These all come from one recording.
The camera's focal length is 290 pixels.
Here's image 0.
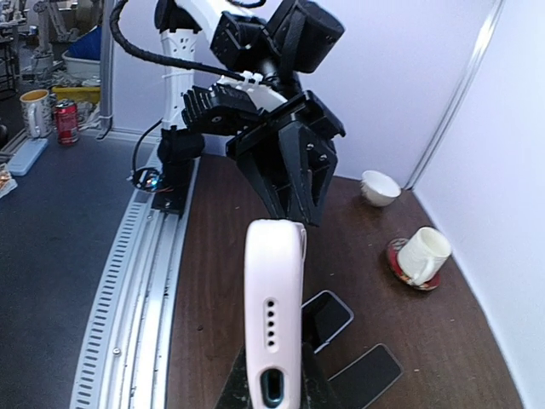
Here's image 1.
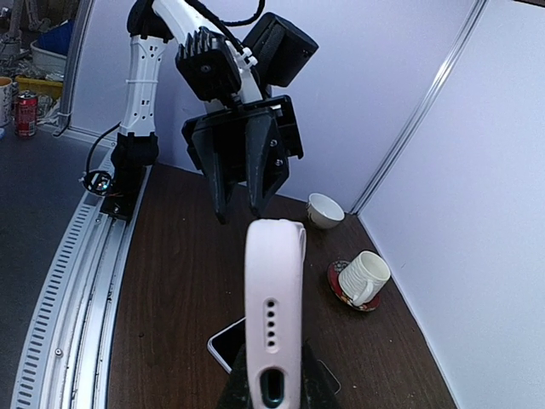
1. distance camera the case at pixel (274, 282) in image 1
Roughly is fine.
Around 6 cm.
